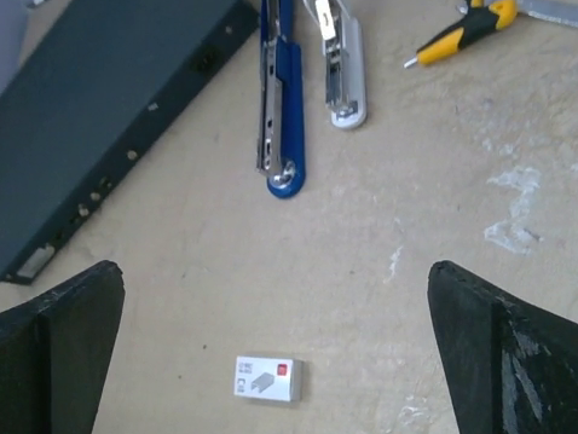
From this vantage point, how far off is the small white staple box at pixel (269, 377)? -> It's 40.3 centimetres away.
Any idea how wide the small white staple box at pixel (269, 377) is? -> It's about 3.1 centimetres across.
